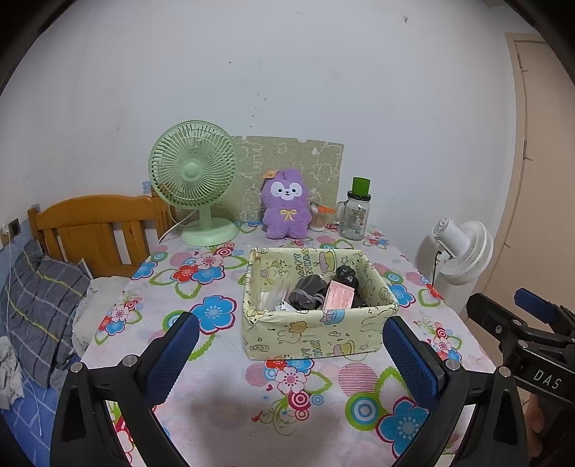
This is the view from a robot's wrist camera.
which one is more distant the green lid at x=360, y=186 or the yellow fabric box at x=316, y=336 green lid
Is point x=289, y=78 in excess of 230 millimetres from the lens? yes
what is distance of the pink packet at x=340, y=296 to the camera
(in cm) 30.3
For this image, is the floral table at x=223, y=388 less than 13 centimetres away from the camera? no
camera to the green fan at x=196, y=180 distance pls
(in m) 0.443
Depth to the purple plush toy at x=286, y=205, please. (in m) 0.611
